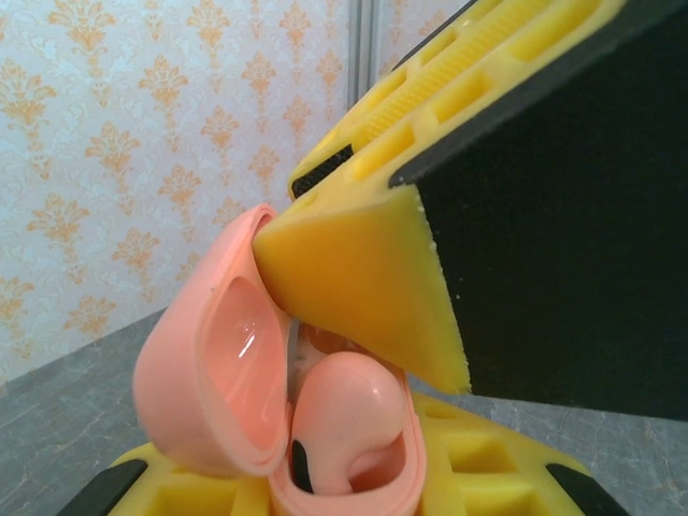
how far away is the open charging case at (x=203, y=364) from the camera in this shot
(in cm) Return JSON.
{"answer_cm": 5.0}
What is the true 3D distance from the spot at pixel (x=161, y=258) to the spot at pixel (x=101, y=353) in cm? Return JSON.
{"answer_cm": 13.4}
does the spot at pixel (x=161, y=258) exceed 40 centimeters in distance from the camera
Return JSON.
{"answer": true}
